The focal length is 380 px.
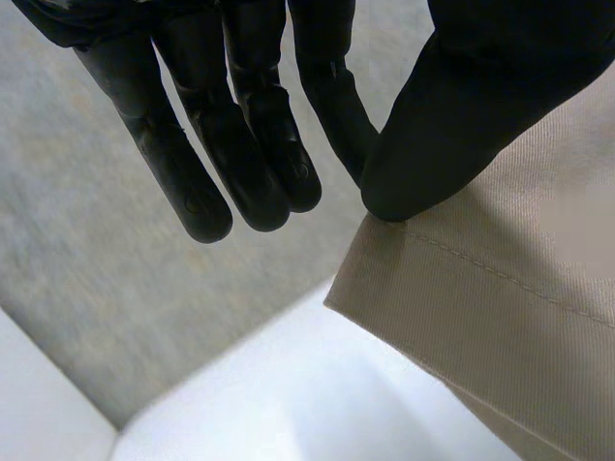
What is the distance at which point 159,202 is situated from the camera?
22.95 inches

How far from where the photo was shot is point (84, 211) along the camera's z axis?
0.561 m

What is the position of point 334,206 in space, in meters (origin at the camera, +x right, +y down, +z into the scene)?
(0.046, -0.040, 0.648)

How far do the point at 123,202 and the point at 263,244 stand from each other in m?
0.223

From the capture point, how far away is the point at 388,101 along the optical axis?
64.3cm

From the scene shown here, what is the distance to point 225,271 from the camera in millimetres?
622

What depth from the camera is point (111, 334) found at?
596 mm

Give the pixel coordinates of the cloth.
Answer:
(501, 320)

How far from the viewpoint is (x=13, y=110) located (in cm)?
52.2

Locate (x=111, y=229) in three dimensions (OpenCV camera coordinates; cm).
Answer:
(-29.6, -0.2, 57.3)

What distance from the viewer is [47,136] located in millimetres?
536

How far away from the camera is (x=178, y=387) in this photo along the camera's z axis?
2.032 feet

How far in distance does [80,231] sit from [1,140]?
158mm

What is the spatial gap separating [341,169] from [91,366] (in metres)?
0.512

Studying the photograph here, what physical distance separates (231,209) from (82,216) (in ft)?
0.717
